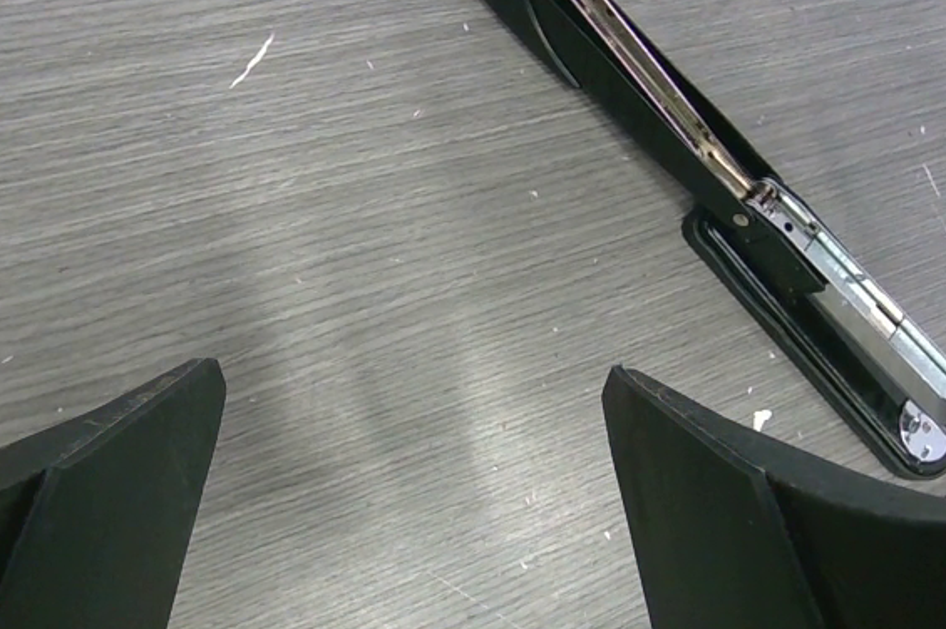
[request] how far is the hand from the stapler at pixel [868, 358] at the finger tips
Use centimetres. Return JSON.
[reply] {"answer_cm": 21}
